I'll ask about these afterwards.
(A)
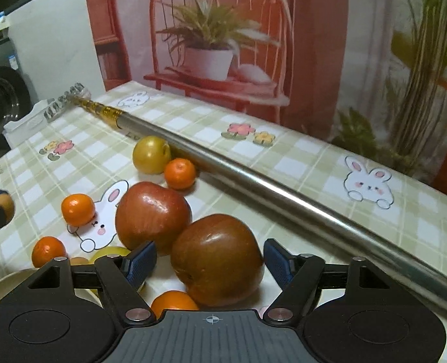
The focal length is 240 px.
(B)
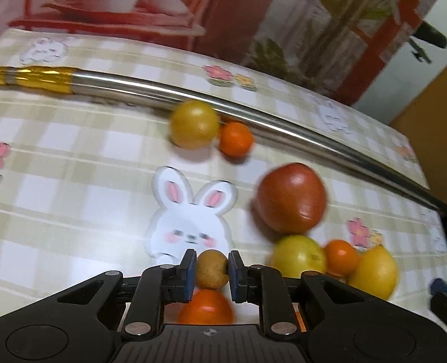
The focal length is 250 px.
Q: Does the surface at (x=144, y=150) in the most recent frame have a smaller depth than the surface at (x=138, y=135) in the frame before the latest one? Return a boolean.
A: True
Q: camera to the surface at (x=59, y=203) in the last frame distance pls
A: Roughly 16.9cm
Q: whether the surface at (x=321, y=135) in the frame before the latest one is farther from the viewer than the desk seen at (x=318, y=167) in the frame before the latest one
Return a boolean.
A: True
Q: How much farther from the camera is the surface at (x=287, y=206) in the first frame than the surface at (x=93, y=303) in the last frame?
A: 15.5cm
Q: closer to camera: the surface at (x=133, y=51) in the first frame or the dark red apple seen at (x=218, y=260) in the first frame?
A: The dark red apple seen at (x=218, y=260) in the first frame
